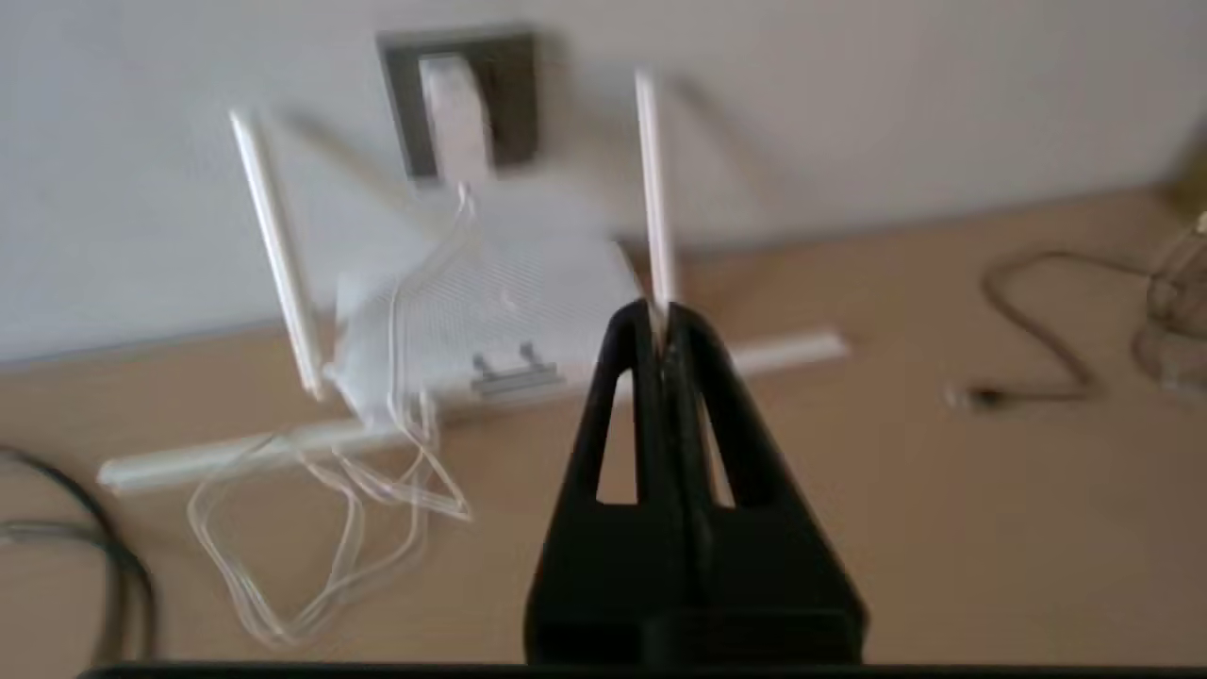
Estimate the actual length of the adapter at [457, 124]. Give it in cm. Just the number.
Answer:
7.3
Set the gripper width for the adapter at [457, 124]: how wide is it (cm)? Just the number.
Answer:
3.3
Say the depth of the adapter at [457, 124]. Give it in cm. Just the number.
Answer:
35.8
